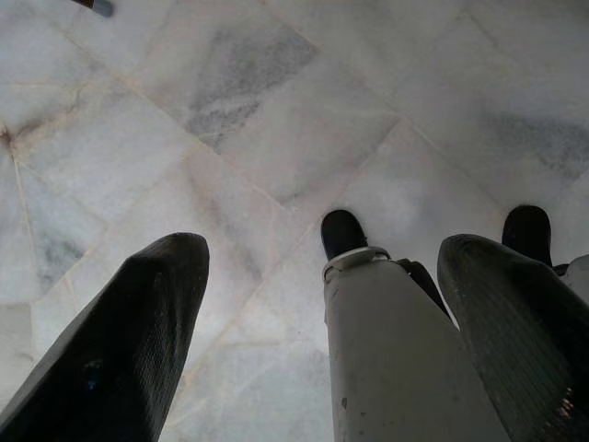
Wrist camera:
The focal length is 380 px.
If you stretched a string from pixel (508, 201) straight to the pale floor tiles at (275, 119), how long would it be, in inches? 16.8 inches.
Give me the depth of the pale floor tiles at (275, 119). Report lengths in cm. 66.1 centimeters.
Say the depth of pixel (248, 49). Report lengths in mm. 660 millimeters.
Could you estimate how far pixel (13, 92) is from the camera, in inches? 27.6 inches.
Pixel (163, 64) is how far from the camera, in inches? 26.5 inches.
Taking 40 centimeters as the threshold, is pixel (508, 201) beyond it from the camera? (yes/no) Yes.
